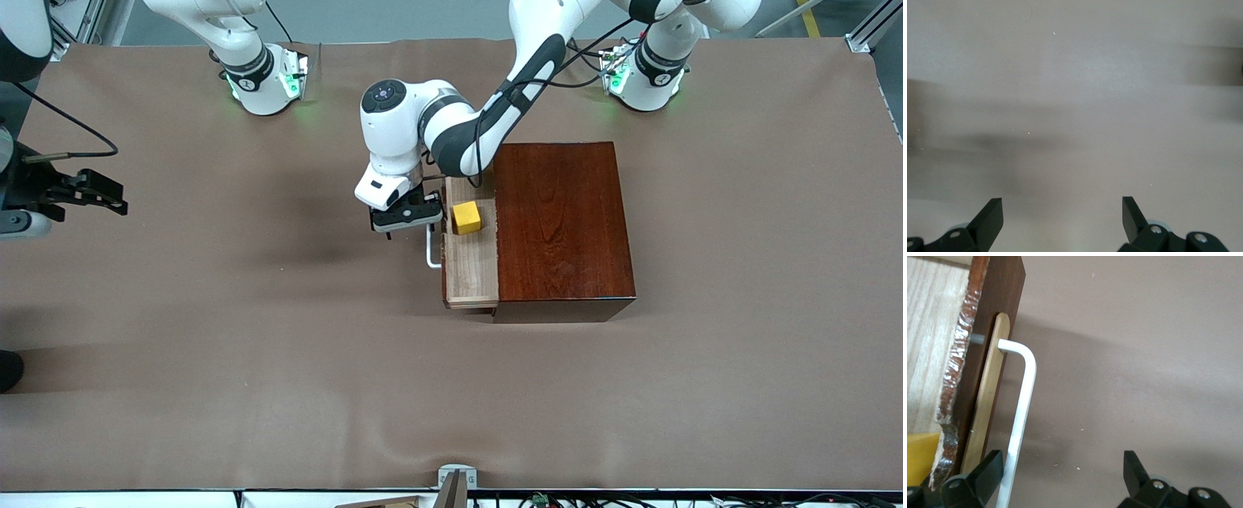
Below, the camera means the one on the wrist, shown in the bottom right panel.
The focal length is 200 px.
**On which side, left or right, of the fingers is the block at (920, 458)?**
Left, that's it.

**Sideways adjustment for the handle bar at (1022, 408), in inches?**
1.1 inches left, more or less.

